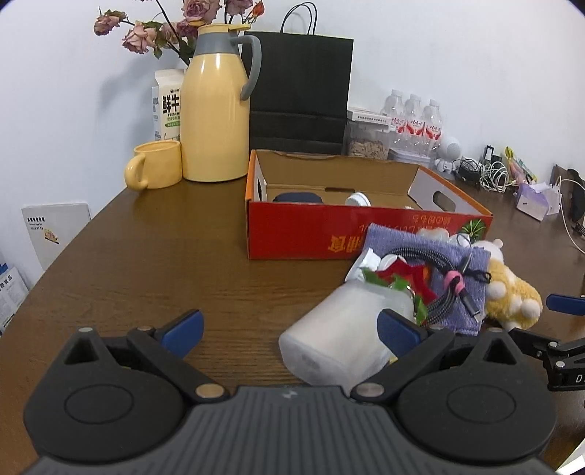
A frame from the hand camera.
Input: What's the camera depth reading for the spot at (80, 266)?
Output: 26 cm
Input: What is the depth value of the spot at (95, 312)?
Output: 21 cm
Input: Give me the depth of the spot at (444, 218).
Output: 29 cm
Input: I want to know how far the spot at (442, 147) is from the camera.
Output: 69 cm
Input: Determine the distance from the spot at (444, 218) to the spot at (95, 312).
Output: 39 cm
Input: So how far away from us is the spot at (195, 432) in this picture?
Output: 4 cm
